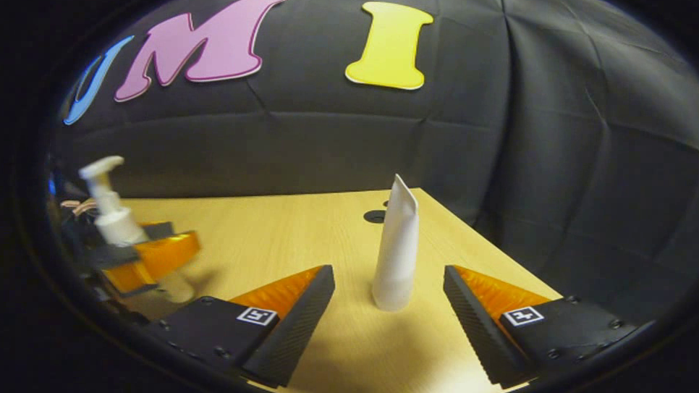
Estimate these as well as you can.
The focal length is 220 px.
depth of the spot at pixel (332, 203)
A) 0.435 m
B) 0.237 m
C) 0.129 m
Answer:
A)
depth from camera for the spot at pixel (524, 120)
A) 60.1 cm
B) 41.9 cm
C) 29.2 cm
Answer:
B)
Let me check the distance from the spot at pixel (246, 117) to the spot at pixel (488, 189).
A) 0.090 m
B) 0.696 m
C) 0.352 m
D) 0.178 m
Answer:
B)
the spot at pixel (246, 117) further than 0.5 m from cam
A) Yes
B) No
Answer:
B)
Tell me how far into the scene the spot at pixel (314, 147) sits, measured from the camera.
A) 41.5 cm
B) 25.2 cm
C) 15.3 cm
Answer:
A)
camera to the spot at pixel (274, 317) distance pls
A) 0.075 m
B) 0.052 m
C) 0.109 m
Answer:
A)
